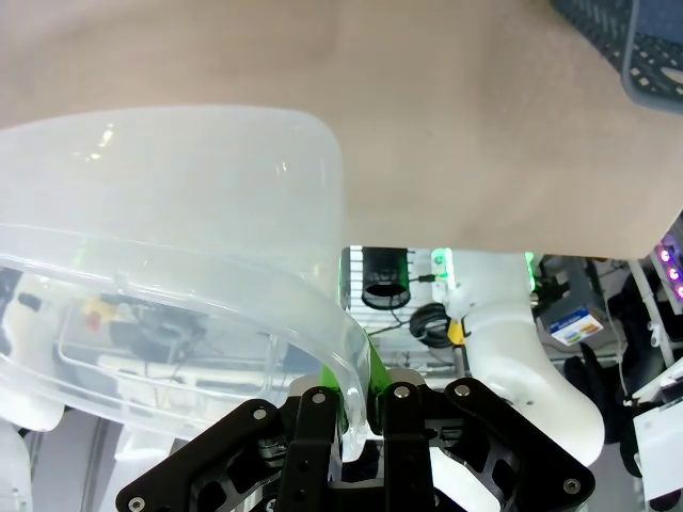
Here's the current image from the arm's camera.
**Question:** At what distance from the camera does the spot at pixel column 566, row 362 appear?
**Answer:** From the viewpoint of this photo, the spot at pixel column 566, row 362 is 225.8 centimeters away.

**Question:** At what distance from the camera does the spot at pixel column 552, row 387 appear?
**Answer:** From the viewpoint of this photo, the spot at pixel column 552, row 387 is 43.1 centimeters away.

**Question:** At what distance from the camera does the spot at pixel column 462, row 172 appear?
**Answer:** From the viewpoint of this photo, the spot at pixel column 462, row 172 is 35.7 centimeters away.

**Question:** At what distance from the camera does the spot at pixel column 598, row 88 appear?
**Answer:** From the viewpoint of this photo, the spot at pixel column 598, row 88 is 26.5 centimeters away.

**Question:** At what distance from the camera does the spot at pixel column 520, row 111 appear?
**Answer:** From the viewpoint of this photo, the spot at pixel column 520, row 111 is 29.7 centimeters away.

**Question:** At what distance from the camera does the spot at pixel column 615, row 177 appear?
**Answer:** From the viewpoint of this photo, the spot at pixel column 615, row 177 is 33.9 centimeters away.

